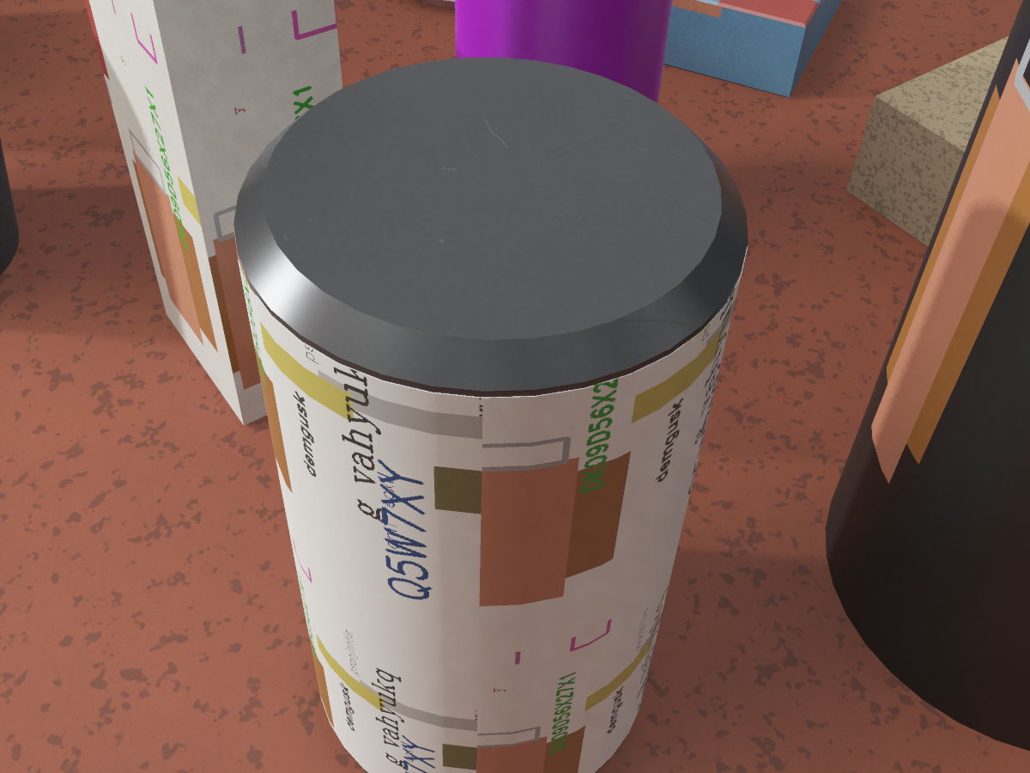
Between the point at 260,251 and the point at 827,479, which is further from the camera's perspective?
the point at 827,479

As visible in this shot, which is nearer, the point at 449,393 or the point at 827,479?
the point at 449,393

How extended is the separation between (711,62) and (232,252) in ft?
0.68

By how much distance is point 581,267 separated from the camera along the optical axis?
0.442 feet

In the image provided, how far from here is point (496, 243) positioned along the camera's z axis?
13.7 centimetres

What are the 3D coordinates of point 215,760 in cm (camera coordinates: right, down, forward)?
(-5.7, 7.1, 21.9)

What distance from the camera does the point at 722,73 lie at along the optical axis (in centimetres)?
38.5

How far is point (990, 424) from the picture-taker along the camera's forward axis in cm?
18.6

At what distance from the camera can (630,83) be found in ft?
0.91

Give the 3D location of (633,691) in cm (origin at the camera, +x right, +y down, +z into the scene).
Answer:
(2.1, 5.5, 20.5)

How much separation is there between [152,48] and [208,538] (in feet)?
0.35

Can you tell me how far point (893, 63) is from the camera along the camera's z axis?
15.69 inches

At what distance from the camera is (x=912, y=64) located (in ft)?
1.31

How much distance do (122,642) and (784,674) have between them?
136mm

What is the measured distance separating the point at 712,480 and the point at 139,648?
0.433ft

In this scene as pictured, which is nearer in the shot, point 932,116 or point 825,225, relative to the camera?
point 932,116

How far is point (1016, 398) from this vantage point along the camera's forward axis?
0.18 meters
